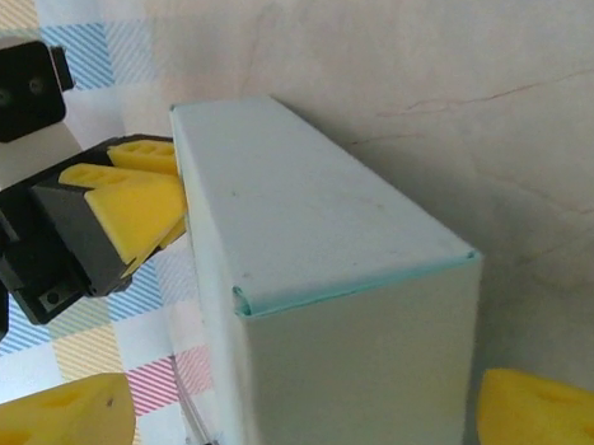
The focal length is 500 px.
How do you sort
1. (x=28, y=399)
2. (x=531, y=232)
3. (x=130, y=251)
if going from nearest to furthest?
(x=28, y=399)
(x=531, y=232)
(x=130, y=251)

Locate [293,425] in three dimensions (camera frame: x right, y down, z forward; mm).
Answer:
(-1, 35, 86)

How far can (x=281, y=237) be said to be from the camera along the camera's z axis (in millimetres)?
92

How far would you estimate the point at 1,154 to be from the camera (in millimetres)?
240

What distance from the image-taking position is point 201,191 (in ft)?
0.385

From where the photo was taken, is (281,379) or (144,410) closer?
(281,379)

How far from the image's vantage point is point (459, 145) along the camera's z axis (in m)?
0.118

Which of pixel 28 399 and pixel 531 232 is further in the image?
pixel 531 232

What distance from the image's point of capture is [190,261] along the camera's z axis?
462 millimetres

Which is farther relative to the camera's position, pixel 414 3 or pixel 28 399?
pixel 414 3

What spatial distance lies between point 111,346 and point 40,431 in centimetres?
77.2

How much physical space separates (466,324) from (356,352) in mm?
20

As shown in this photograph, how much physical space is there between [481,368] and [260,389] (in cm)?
7.4

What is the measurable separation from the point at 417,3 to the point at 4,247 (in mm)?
211

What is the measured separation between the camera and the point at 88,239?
0.217 metres

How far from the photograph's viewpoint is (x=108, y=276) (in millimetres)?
225

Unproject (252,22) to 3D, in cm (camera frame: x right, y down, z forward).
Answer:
(-1.9, -8.5, 20.9)

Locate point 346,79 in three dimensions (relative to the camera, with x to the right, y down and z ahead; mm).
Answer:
(15, -45, 155)

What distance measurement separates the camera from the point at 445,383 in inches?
3.63

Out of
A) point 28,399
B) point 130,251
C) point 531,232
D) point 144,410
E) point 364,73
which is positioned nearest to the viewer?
point 28,399

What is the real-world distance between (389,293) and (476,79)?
0.057 m

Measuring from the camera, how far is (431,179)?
13.0cm

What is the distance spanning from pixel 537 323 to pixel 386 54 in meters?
0.078
